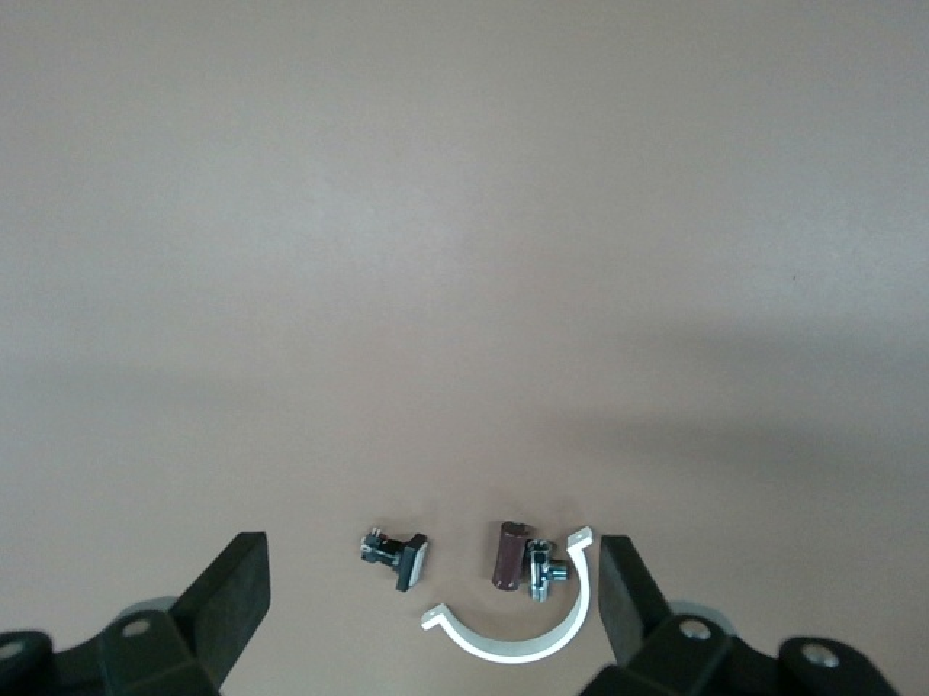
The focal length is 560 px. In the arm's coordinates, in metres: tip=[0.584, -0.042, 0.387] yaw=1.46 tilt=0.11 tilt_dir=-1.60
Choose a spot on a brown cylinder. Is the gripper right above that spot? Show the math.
Brown cylinder: pixel (514, 532)
Where the gripper would land: (502, 378)
Gap right in the picture ≈ 0.010 m
Gap up in the picture ≈ -0.150 m
Picture right, in the arm's axes = (cos(yaw), sin(yaw)) = (cos(1.46), sin(1.46)) = (0.111, 0.994)
Picture up, in the arm's axes = (-sin(yaw), cos(yaw)) = (-0.994, 0.111)
Move = gap right × picture right + gap up × picture up = 0.010 × (0.111, 0.994) + (-0.150) × (-0.994, 0.111) = (0.150, -0.007) m
New position = tip + move = (0.584, -0.042) + (0.150, -0.007) = (0.734, -0.049) m
Distance to move = √(0.150² + (-0.007)²) = 0.150 m
Lined up (within 0.02 m)? 0.150 ≥ 0.02, so no
